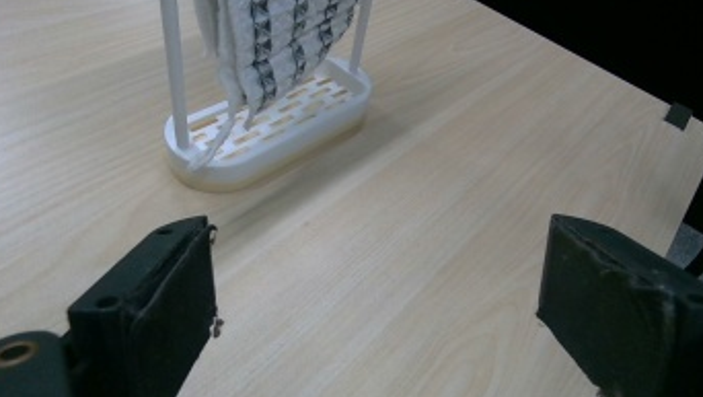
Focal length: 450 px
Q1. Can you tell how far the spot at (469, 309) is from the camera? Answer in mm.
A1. Relative to the camera, the spot at (469, 309) sits at a depth of 263 millimeters.

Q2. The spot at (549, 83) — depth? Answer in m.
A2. The camera sees the spot at (549, 83) at a depth of 0.460 meters.

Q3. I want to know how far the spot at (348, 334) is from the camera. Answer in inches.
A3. The spot at (348, 334) has a depth from the camera of 9.3 inches.

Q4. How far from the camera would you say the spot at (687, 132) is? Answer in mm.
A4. The spot at (687, 132) sits 444 millimeters from the camera.

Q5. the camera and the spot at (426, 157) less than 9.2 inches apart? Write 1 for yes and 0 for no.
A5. 0

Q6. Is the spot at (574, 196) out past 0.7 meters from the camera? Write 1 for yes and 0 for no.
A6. 0

